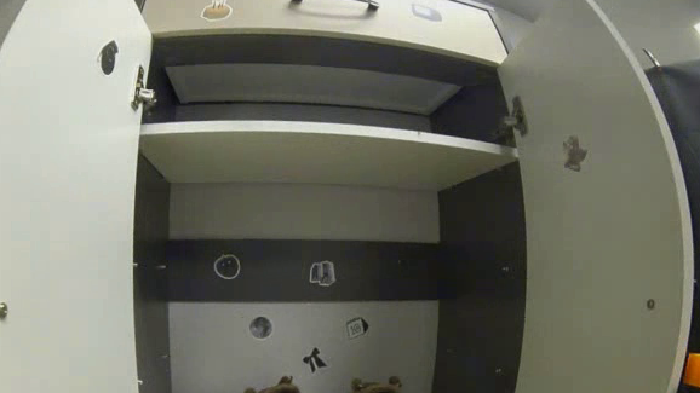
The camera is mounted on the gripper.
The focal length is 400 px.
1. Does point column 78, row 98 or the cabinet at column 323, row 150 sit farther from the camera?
When point column 78, row 98 and the cabinet at column 323, row 150 are compared by camera distance, the farther is the cabinet at column 323, row 150.
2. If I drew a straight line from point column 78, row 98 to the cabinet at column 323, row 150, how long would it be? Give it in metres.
The estimated distance from the cabinet at column 323, row 150 to point column 78, row 98 is 0.335 metres.
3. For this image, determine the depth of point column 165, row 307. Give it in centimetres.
From the viewpoint of this photo, point column 165, row 307 is 54.7 centimetres away.
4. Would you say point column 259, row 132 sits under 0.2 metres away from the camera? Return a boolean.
False
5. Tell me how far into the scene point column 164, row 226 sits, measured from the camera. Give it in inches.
The depth of point column 164, row 226 is 22.8 inches.
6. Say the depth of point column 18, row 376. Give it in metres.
Point column 18, row 376 has a depth from the camera of 0.117 metres.
